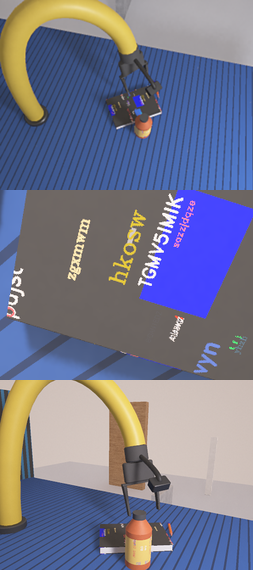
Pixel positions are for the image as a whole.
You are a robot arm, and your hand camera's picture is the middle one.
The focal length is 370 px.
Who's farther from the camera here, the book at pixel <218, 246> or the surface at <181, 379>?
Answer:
The surface at <181, 379>
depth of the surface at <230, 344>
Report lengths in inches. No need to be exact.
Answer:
6 in
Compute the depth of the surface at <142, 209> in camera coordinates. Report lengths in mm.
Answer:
141 mm
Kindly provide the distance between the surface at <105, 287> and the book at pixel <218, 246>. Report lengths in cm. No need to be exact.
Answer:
5 cm
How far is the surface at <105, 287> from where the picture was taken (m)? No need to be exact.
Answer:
0.16 m
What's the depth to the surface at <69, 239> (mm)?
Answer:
148 mm
